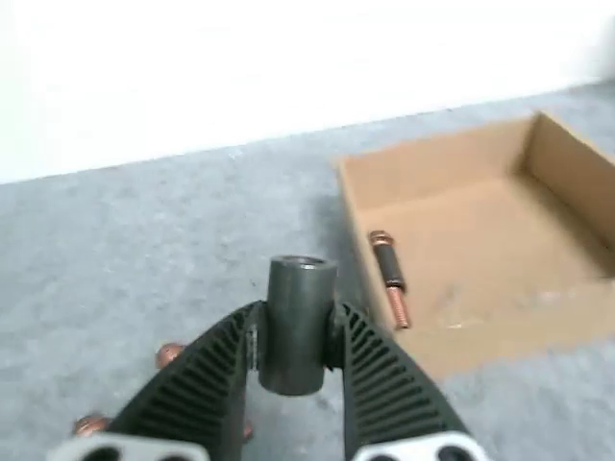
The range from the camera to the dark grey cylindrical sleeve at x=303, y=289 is 0.11 meters.
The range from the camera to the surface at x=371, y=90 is 0.44 meters.
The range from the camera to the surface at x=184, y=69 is 0.42 meters.
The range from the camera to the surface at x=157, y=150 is 0.47 meters.
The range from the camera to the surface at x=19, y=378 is 0.27 meters.
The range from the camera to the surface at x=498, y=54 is 0.42 meters.
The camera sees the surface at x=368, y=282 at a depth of 0.23 meters.
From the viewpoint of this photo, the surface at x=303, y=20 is 0.39 meters away.
